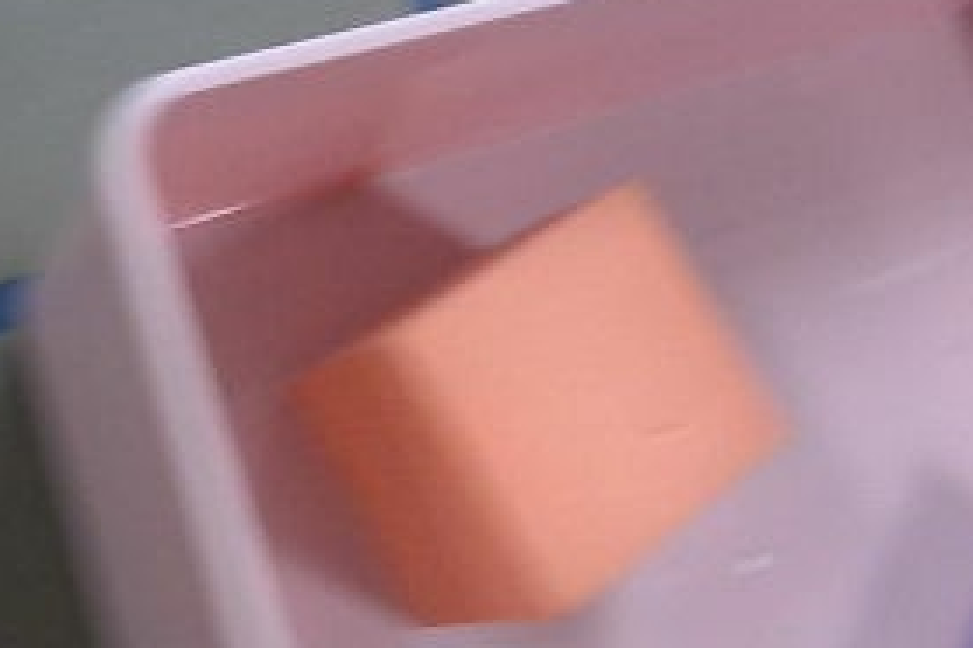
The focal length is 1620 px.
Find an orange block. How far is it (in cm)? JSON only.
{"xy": [568, 401], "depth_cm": 30.2}
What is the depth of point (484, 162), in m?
0.37
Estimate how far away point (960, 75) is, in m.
0.43
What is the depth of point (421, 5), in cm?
39.5
